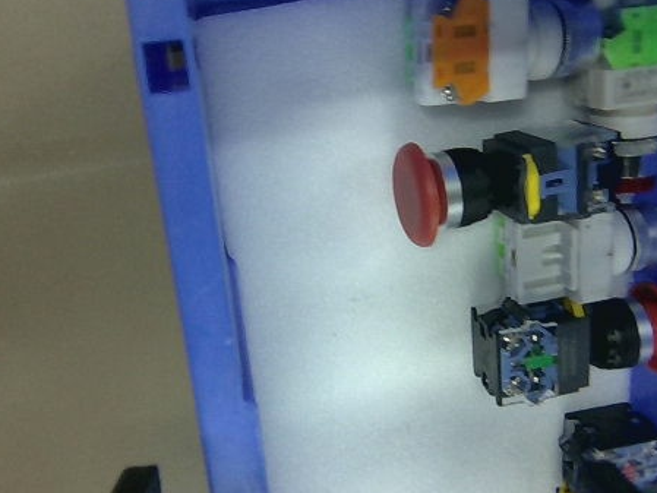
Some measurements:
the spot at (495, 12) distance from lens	22.6 cm
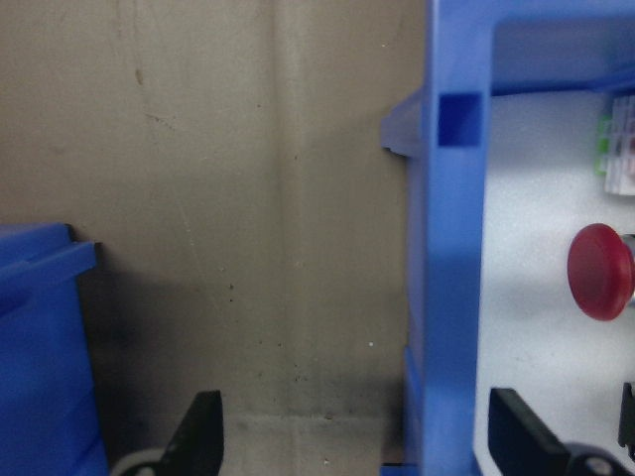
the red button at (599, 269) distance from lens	20.2 cm
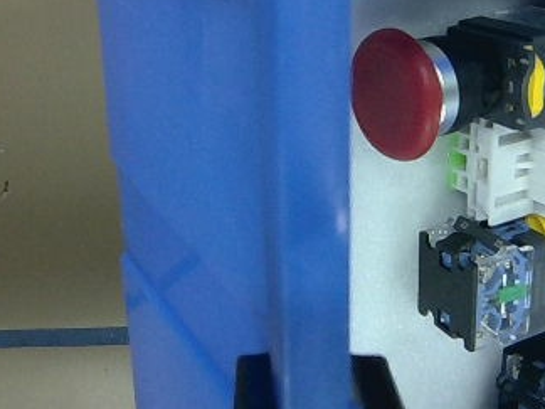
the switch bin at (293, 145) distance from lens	11.5 cm
